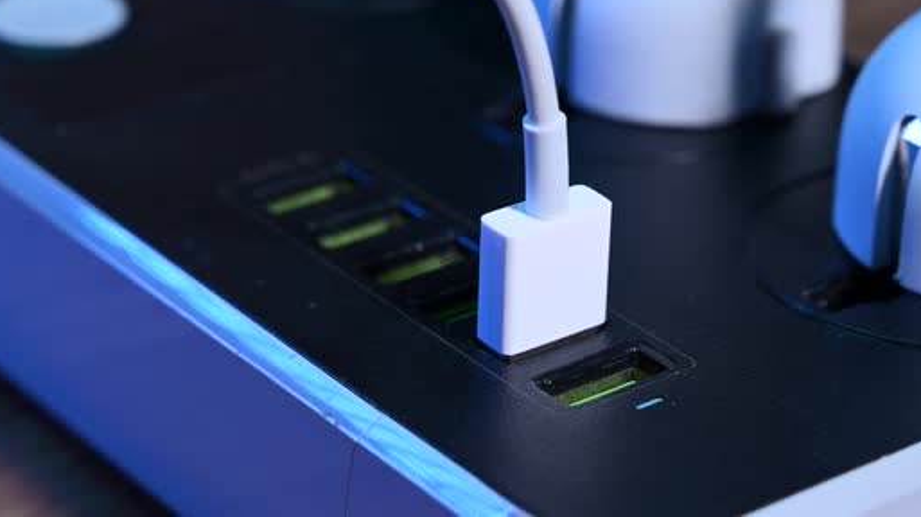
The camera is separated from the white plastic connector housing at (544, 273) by 11.4in.
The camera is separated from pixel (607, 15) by 13.5in.
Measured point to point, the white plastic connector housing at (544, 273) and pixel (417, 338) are 0.7in apart.
